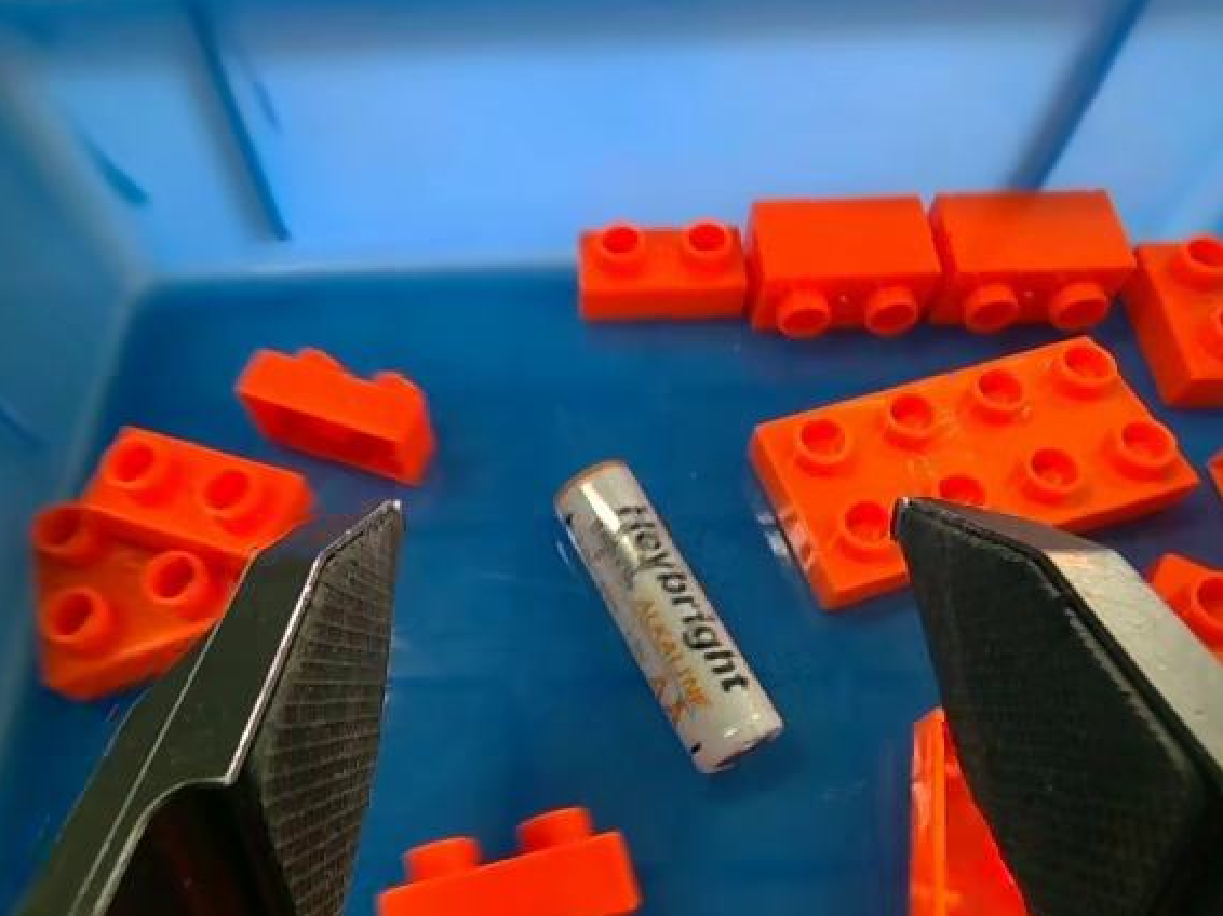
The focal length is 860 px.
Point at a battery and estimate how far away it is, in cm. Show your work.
Position in the image: (668, 644)
Edges: (579, 476), (744, 751)
Size in pixels = sqrt((744 - 579)**2 + (751 - 476)**2) = 321 px
Actual size ~ 5.0 cm
Depth = focal length * actual size / size in pixels = 860 * 5.0 / 321 = 13.4 cm
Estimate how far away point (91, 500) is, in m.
0.14
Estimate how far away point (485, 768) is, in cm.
13.0
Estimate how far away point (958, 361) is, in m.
0.16
